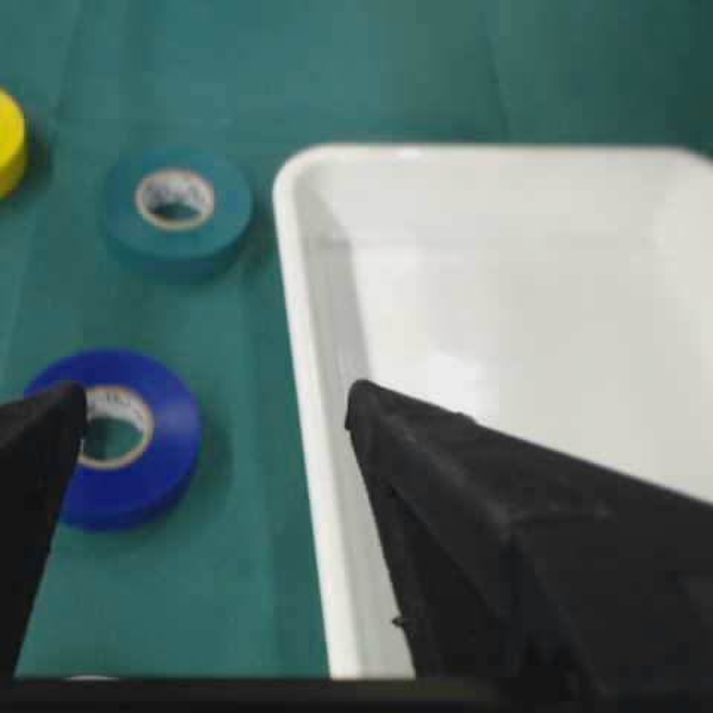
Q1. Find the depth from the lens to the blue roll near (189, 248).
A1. From the viewpoint of this photo, the blue roll near (189, 248) is 43.2cm away.

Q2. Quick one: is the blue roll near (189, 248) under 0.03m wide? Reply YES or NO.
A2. NO.

